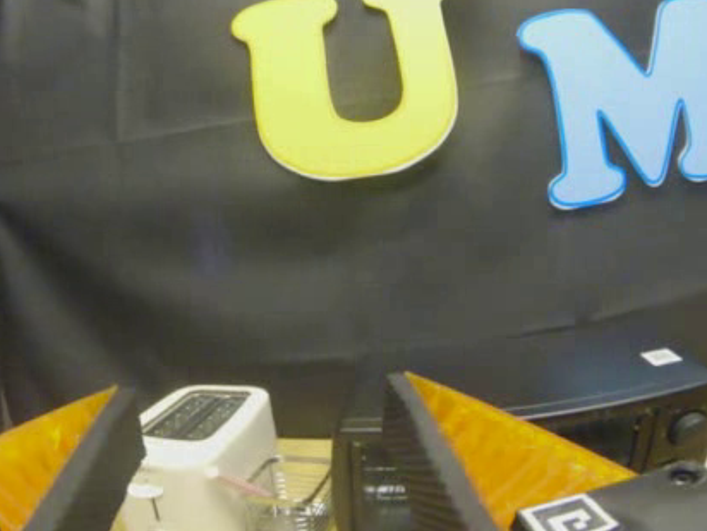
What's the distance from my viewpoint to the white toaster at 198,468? 47.9 cm
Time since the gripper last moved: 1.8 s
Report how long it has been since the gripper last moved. 1.8 s
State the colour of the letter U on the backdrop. yellow
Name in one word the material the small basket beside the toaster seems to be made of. metal
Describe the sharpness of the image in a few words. slightly soft and blurry
